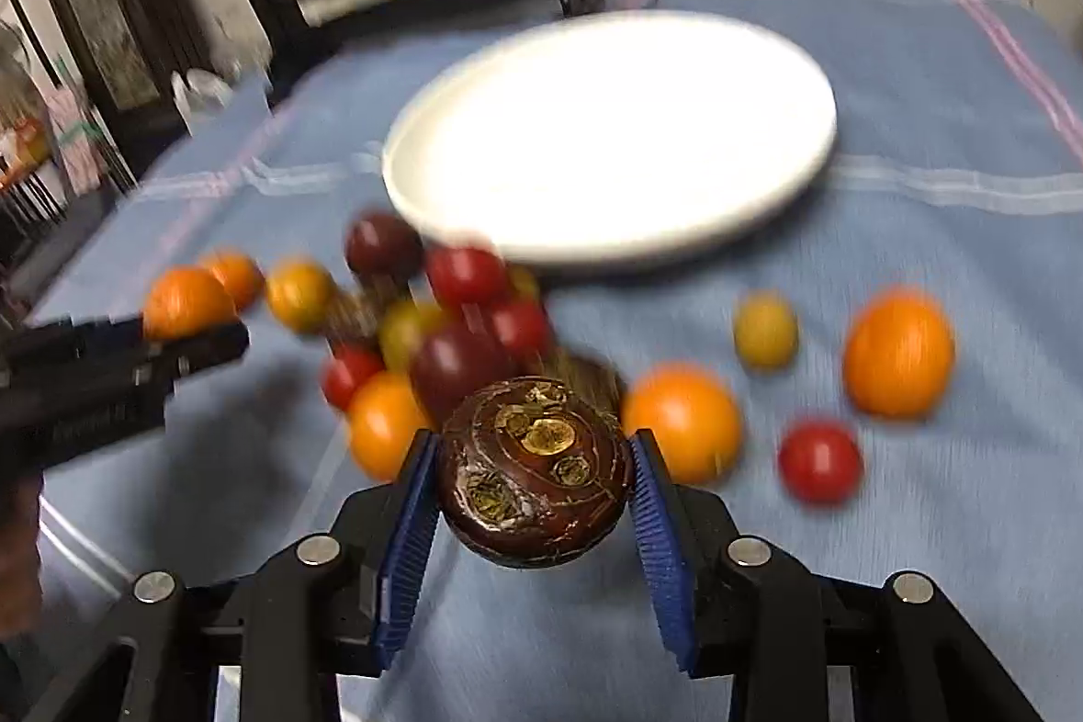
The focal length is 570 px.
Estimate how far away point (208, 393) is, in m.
0.271
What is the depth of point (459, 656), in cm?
15.6
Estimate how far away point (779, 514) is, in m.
0.164
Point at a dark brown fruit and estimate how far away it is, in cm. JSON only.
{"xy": [535, 471], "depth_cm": 10.5}
